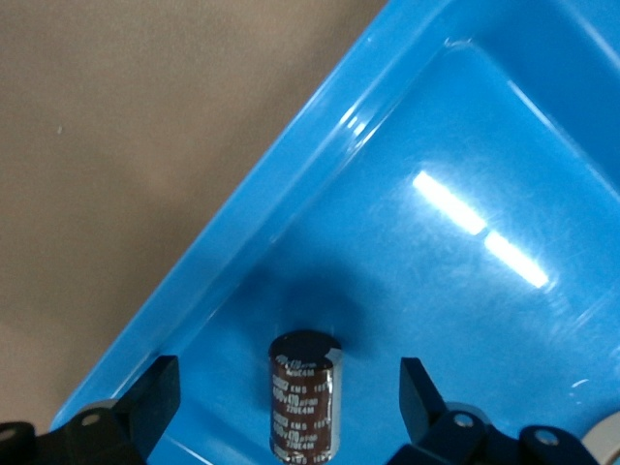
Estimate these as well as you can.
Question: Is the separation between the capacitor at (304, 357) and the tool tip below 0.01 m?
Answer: No

